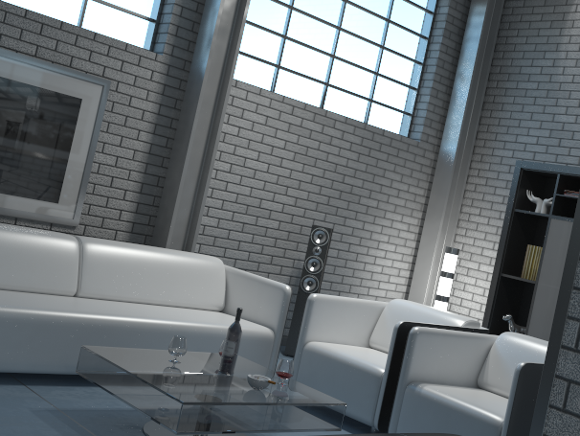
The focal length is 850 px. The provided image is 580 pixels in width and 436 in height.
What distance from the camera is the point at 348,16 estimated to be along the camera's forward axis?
7369mm

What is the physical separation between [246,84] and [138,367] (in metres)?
3.21

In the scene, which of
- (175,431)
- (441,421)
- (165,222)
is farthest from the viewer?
(165,222)

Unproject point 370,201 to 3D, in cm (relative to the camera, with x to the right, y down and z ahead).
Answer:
(73, -15, 758)

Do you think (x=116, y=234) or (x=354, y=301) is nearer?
(x=354, y=301)

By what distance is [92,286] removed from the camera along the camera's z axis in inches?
201

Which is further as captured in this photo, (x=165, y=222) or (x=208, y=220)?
(x=208, y=220)

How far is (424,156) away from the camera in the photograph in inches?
312

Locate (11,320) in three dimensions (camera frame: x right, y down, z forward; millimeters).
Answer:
(-1338, 491, 4244)

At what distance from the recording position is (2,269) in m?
4.78

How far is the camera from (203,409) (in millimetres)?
3459

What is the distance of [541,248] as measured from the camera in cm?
664

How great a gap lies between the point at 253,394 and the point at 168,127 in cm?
291

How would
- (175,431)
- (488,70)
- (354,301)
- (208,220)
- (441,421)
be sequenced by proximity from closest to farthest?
(175,431) < (441,421) < (354,301) < (208,220) < (488,70)

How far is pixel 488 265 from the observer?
7662 mm

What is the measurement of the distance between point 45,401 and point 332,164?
12.1ft

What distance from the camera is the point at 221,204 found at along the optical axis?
659 cm

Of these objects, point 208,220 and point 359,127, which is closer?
point 208,220

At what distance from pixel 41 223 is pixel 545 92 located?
445 centimetres

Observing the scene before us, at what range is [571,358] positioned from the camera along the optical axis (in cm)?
197

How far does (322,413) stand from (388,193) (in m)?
4.05

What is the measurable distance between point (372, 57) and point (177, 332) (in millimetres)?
3730

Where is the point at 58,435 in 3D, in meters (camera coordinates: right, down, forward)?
(-0.96, 0.90, 3.67)
